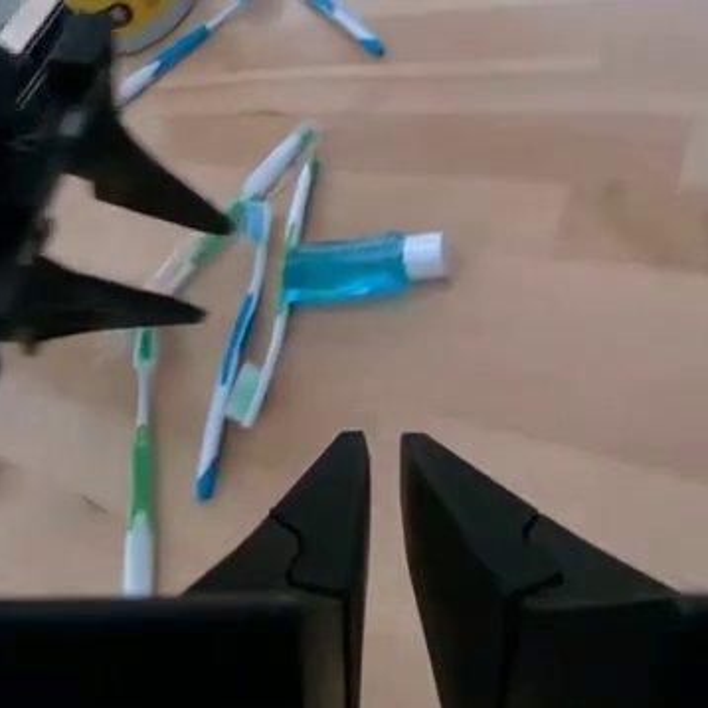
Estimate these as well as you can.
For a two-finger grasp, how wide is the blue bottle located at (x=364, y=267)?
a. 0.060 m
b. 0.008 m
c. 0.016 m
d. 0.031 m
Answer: d. 0.031 m
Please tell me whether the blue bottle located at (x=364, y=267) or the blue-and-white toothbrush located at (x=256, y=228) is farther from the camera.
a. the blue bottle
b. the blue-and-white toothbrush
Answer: b. the blue-and-white toothbrush
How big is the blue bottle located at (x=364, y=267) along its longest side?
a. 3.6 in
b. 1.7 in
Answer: a. 3.6 in
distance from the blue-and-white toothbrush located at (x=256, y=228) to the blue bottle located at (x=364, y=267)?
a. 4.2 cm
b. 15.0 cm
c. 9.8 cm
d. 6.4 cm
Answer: c. 9.8 cm
